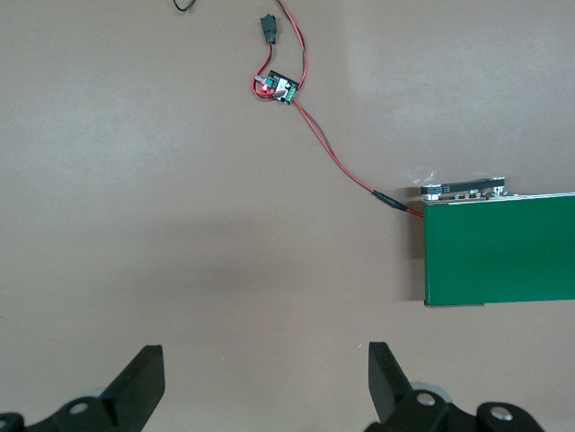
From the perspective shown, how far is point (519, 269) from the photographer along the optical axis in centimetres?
47.9

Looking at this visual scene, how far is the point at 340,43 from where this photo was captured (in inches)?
20.24

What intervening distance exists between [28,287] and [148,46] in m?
0.49

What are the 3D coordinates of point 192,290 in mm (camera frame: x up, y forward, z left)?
(-124, 616, 173)

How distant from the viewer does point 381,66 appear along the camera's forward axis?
0.52m

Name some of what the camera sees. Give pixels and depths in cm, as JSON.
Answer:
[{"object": "long dark green conveyor belt", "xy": [499, 252], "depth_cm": 47.9}, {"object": "small circuit board", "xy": [277, 87], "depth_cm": 52.4}]

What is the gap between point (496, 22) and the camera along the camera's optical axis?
19.21 inches

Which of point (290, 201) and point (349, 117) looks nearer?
point (349, 117)

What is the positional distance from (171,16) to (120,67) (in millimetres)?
113

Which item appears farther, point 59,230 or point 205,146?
point 59,230

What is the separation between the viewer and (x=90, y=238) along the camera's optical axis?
0.62 metres

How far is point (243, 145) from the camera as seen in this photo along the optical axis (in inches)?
21.97

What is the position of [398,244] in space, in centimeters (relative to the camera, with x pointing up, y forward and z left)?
(-3.9, 56.4, -17.5)

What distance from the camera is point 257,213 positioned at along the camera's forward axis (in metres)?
0.58

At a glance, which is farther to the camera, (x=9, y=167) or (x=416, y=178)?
(x=9, y=167)

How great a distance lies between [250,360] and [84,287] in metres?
0.33

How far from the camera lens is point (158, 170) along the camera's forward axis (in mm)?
580

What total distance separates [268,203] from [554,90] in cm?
45.3
